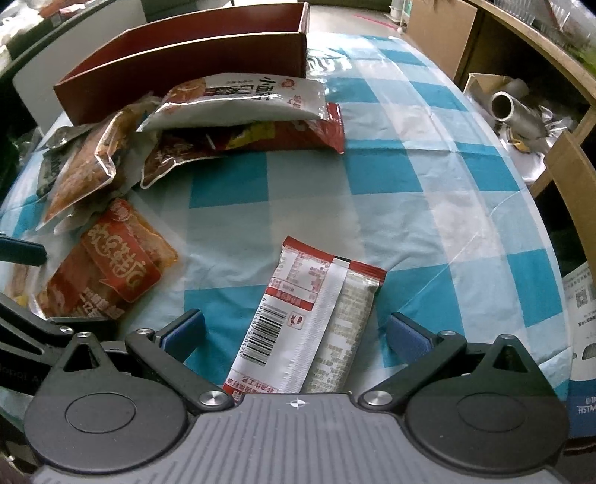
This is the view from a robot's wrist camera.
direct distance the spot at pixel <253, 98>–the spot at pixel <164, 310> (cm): 14
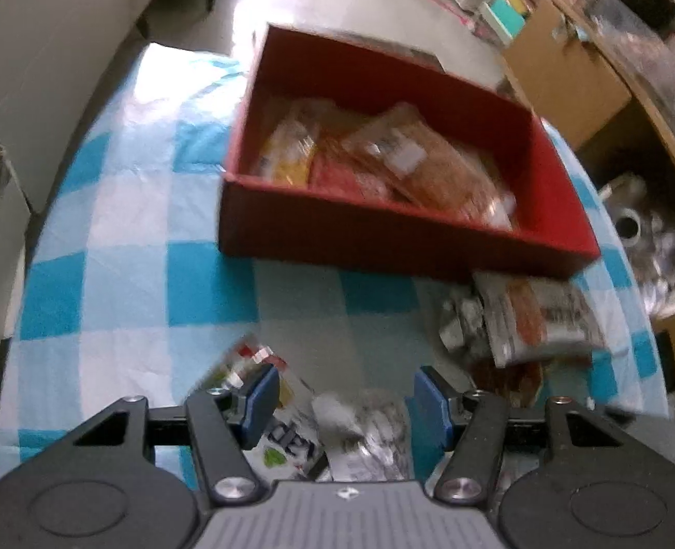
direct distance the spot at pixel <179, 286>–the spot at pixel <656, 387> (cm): 50
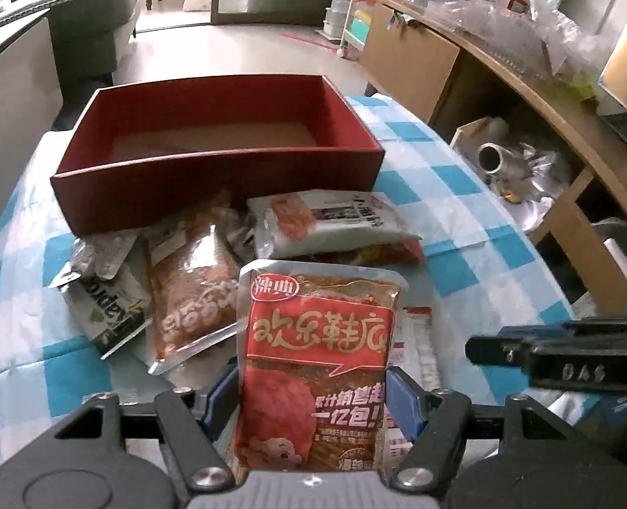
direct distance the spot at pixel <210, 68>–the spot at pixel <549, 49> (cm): 112
